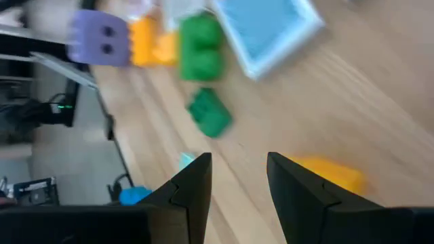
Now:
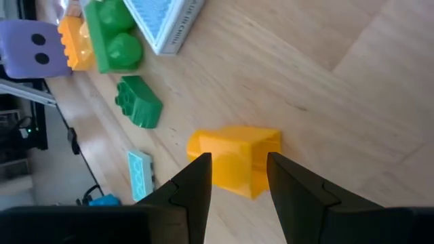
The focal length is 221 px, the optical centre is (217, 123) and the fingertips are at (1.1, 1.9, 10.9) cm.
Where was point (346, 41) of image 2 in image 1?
out of view
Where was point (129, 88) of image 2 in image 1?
[206, 99]
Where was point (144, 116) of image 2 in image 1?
[211, 126]
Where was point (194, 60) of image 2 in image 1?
[283, 90]
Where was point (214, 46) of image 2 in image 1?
[310, 84]
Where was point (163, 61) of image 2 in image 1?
[247, 82]
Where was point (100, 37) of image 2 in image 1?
[188, 48]
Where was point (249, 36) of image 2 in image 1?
[350, 83]
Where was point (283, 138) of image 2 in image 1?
[365, 179]
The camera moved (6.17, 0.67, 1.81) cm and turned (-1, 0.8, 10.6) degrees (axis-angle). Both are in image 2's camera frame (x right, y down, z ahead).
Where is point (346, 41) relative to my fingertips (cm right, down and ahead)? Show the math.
Match in image 1: out of view, so can't triangulate
Estimated depth ≈ 9.5 cm
Right of the camera = (x − centre x) × depth ÷ focal length = (346 − 217) × 9.5 ÷ 221 = 5.5 cm
Down from the camera = (y − centre y) × depth ÷ focal length = (41 − 123) × 9.5 ÷ 221 = -3.5 cm
Offset = (right, down, depth) − fingertips = (5.5, -3.5, 9.5) − (1.1, 1.9, 10.9) = (4.4, -5.4, -1.4) cm
Between the fingers? no
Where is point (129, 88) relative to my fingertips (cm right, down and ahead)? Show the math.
Match in image 1: (206, 99)
Lens distortion: small
With the camera's turn undone = (206, 99) rotated by (1, -0.8, -10.6) degrees = (198, 98)
Disparity in x = 198 − 129 = 69 px
Pixels from centre = 198 − 217 = -19 px
Depth = (focal length × move right − pixels from centre × move ahead) ÷ disparity = (221 × 6.17 − (-19) × 1.81) ÷ 69 = (1363.57 − (-34.39)) ÷ 69 = 1397.96 ÷ 69 = 20.3 cm
Right of the camera = (x − centre x) × depth ÷ focal length = (129 − 217) × 20.3 ÷ 221 = -8.1 cm
Down from the camera = (y − centre y) × depth ÷ focal length = (88 − 123) × 20.3 ÷ 221 = -3.2 cm
Offset = (right, down, depth) − fingertips = (-8.1, -3.2, 20.3) − (1.1, 1.9, 10.9) = (-9.2, -5.1, 9.4) cm
Between the fingers? no
